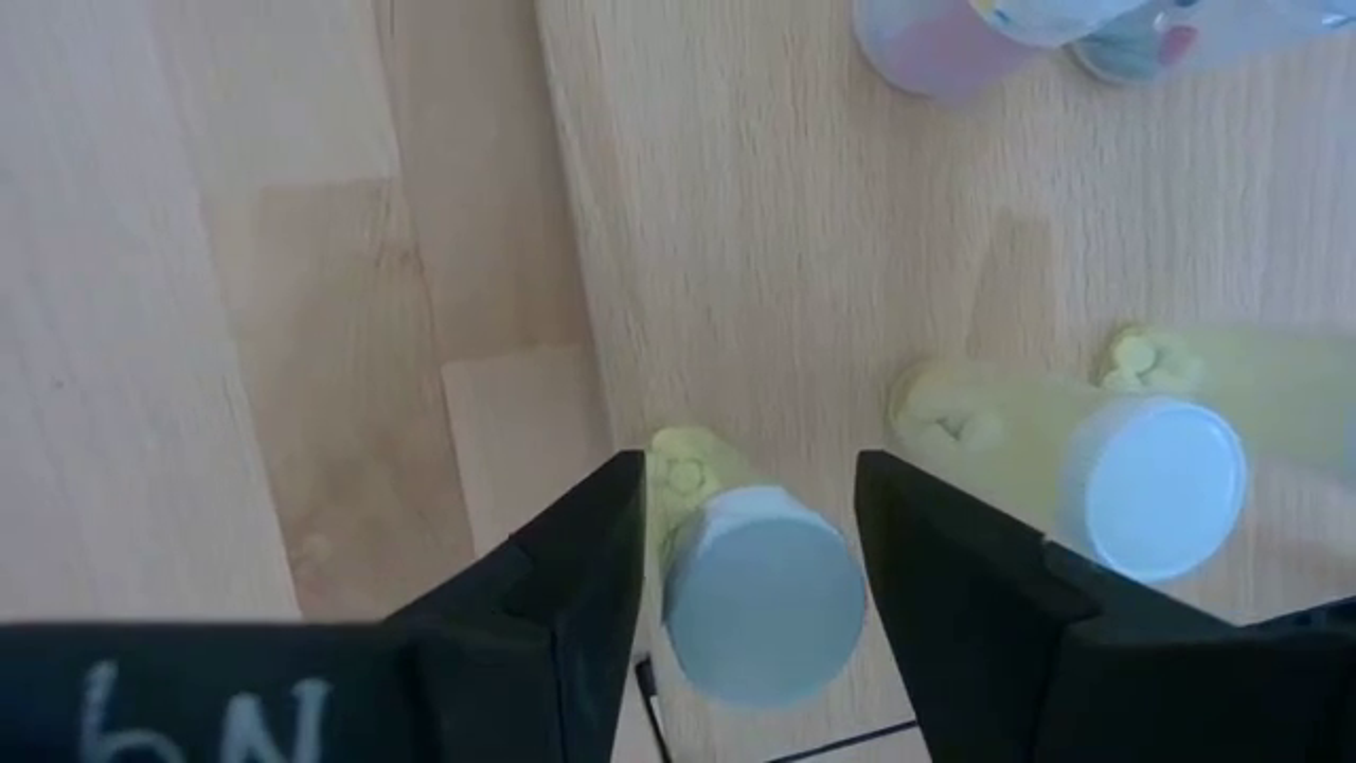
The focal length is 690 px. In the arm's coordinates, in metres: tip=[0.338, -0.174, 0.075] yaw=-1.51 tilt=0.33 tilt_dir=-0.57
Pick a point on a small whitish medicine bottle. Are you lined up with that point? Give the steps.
Small whitish medicine bottle: pixel (765, 586)
Where the gripper would land: (736, 490)
Error right in the image ≈ -0.004 m
Error up in the image ≈ -0.005 m
Image right, in the arm's axes = (cos(yaw), sin(yaw)) = (cos(-1.51), sin(-1.51)) = (0.061, -0.998)
Image up, in the arm's axes = (-sin(yaw), cos(yaw)) = (0.998, 0.061)
Move = error right * image right + error up * image up = -0.004 * (0.061, -0.998) + (-0.005) * (0.998, 0.061) = (-0.005, 0.004) m
Target = tip + move = (0.338, -0.174) + (-0.005, 0.004) = (0.333, -0.170) m
Length of the move = sqrt((-0.005)^2 + 0.004^2) = 0.006 m
Lined up (within 0.02 m)? 0.006 < 0.02, so yes
